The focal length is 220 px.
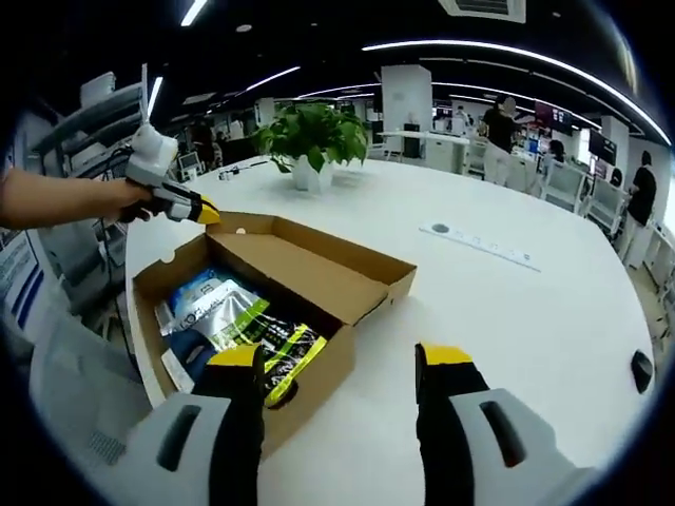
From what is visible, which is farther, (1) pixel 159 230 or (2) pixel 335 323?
(1) pixel 159 230

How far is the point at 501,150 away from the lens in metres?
1.812

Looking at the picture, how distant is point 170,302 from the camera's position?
0.270 metres

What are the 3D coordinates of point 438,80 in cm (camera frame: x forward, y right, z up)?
(432.6, 271.6, 460.7)

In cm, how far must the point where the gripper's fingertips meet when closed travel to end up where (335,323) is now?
5.0

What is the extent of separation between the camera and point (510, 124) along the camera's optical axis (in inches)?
62.96

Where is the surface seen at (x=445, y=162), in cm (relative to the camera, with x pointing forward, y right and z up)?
(263.1, 145.9, 117.8)

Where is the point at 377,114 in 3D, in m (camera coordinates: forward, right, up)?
(5.099, 1.019, 3.593)

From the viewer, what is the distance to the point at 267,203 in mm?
654

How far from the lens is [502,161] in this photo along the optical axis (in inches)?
73.89

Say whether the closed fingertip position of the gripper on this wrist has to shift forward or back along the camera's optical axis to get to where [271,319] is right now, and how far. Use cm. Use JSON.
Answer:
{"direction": "forward", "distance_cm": 7.8}

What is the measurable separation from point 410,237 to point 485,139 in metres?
2.619

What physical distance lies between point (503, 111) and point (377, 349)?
2.760 meters

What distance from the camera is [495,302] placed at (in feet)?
0.885

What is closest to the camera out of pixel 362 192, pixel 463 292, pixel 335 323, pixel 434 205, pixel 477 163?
pixel 335 323

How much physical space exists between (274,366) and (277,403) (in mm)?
44

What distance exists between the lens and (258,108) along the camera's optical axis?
5.250 m

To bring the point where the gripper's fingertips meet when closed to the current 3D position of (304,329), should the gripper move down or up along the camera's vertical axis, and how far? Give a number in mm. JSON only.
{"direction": "down", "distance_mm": 20}

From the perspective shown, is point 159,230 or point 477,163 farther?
point 477,163

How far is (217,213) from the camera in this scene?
0.333 m

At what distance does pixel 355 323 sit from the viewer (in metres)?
0.170

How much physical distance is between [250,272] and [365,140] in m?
0.593

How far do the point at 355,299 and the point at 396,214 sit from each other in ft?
1.178

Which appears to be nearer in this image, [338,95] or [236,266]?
[236,266]

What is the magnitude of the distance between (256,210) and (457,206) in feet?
1.920

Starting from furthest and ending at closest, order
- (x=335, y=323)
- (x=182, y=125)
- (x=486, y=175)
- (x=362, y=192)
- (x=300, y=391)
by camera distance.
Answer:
(x=182, y=125) > (x=486, y=175) > (x=362, y=192) > (x=335, y=323) > (x=300, y=391)

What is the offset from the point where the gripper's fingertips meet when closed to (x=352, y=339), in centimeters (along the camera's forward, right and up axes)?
(5.3, 0.1, -2.3)
